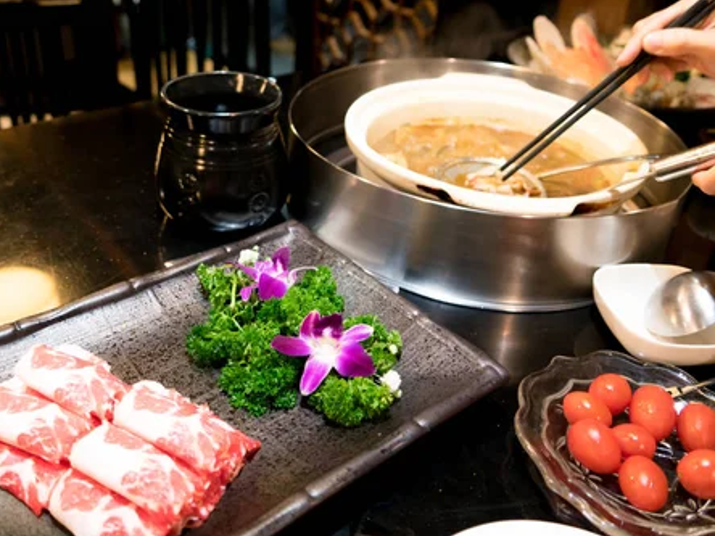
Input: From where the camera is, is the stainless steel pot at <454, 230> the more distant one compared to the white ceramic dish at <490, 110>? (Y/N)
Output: N.
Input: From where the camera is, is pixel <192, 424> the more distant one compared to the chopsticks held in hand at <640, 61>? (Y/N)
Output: N.
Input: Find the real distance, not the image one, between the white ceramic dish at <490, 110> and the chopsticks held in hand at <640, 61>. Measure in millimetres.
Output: approx 170 mm
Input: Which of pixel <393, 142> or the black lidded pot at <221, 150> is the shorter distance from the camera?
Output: The black lidded pot at <221, 150> is nearer.
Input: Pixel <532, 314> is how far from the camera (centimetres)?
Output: Estimated at 70.0 cm.
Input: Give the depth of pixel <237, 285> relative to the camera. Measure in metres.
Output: 0.645 m, roughly.
